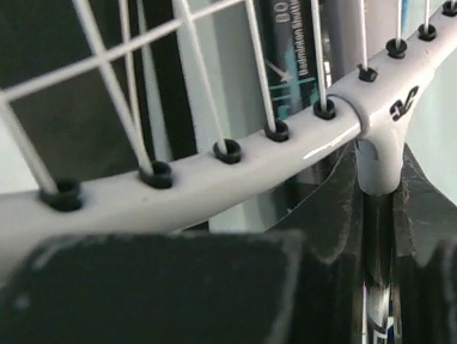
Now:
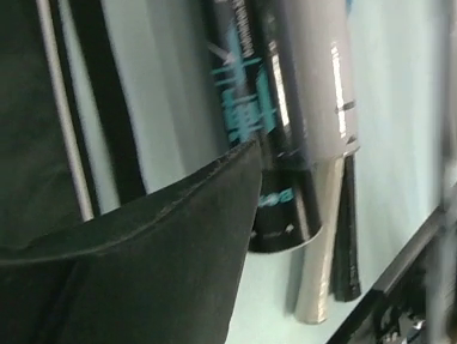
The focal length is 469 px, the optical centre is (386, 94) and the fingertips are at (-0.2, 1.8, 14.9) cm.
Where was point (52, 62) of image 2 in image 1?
[129, 76]
